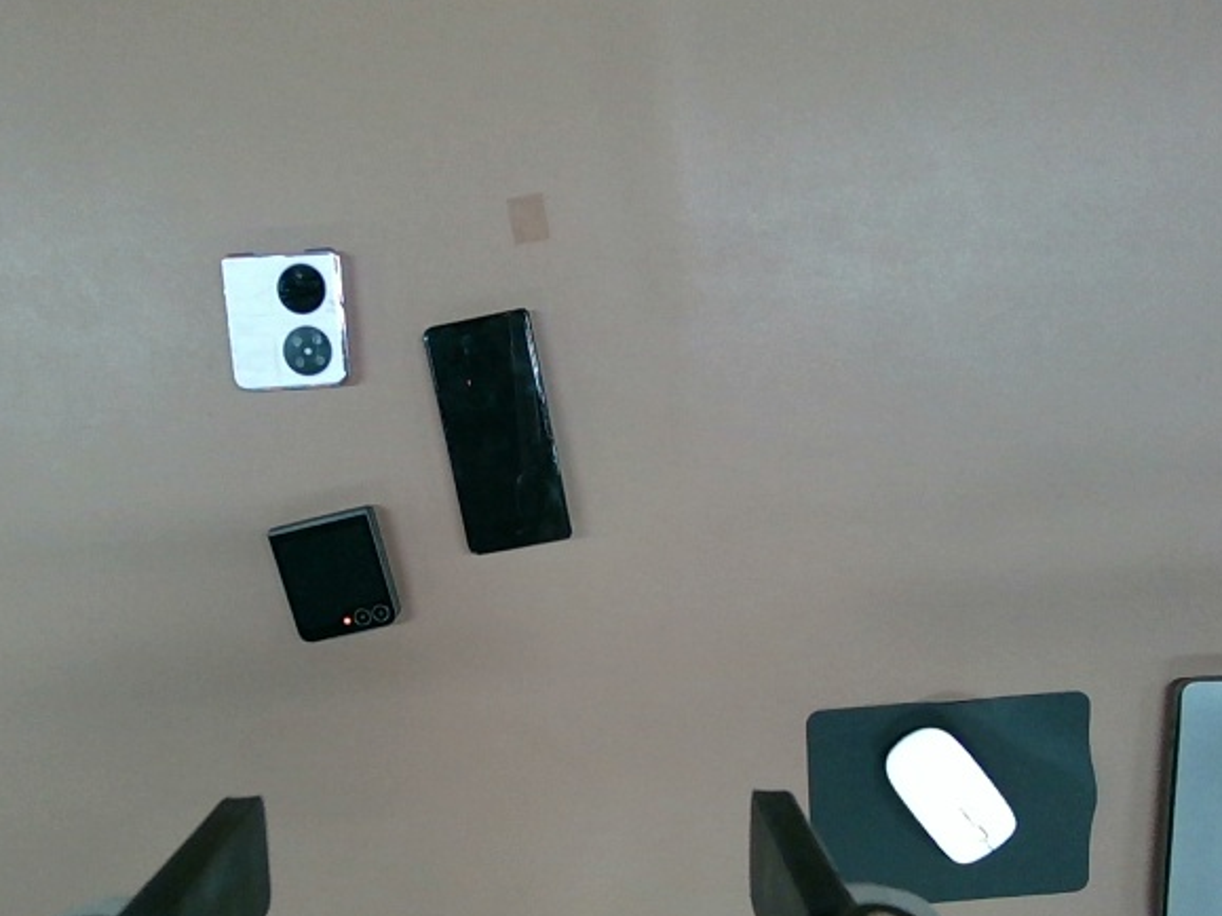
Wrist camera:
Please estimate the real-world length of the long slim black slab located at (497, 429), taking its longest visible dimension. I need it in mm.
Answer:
156 millimeters.
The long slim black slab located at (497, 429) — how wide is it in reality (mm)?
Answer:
71 millimeters.
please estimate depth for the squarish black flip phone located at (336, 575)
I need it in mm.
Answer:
558 millimeters.
